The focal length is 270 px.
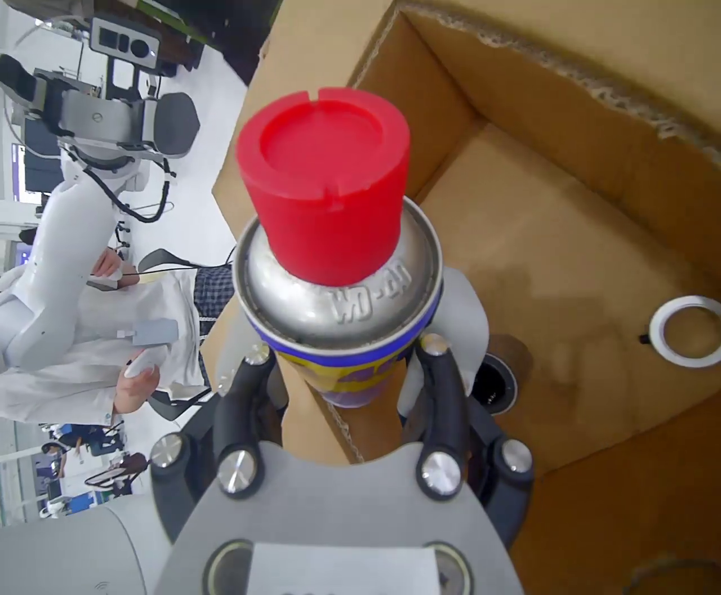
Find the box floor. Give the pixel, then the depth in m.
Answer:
[573, 236], 0.205 m

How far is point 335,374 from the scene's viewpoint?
3.41 inches

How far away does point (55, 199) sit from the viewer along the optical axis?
0.32 meters

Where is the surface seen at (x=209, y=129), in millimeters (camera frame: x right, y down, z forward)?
(-1018, -1175, 1947)

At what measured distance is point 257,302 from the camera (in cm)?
7.8

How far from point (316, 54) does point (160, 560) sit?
514 mm

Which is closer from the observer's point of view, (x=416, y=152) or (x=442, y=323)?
(x=442, y=323)

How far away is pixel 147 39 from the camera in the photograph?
257 mm

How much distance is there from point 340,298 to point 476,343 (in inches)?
1.99

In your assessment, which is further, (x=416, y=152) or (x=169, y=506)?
(x=416, y=152)

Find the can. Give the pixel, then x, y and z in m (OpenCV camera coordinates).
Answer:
[332,266], at (-0.004, -0.005, 0.064)

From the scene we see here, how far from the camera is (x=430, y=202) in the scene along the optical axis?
285 millimetres

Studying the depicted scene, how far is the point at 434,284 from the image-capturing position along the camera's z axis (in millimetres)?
78

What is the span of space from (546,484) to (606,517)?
7.7cm

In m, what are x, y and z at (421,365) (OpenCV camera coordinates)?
(0.023, 0.025, 0.085)

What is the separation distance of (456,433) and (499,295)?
0.715ft

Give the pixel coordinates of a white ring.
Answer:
(683, 331)

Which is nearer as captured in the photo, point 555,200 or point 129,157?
point 555,200

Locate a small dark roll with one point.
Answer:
(495, 385)

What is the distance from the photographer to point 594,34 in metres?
0.08

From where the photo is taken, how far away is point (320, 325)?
7.2 centimetres
